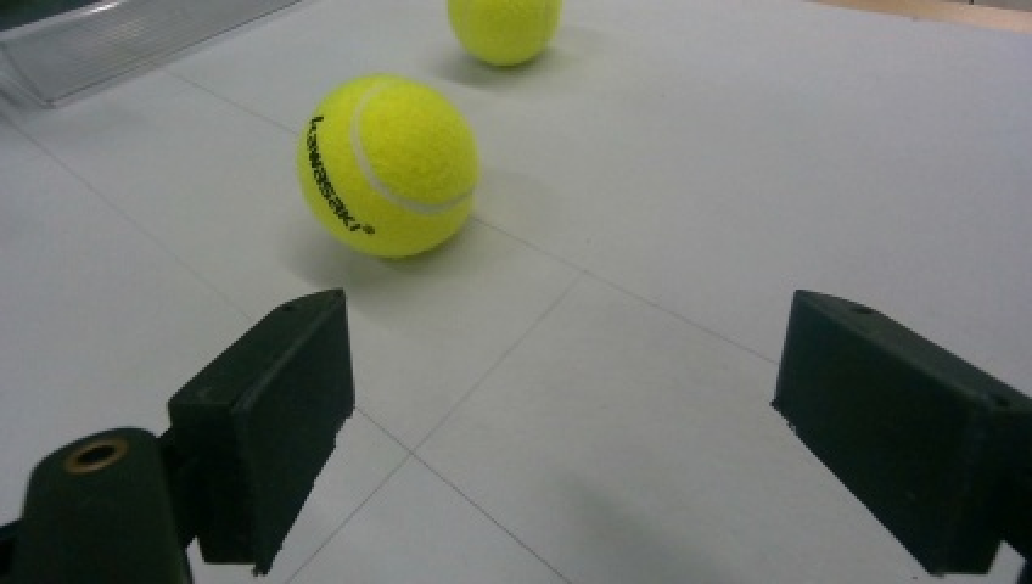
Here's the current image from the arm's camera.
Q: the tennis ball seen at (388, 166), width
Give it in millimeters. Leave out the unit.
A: 59
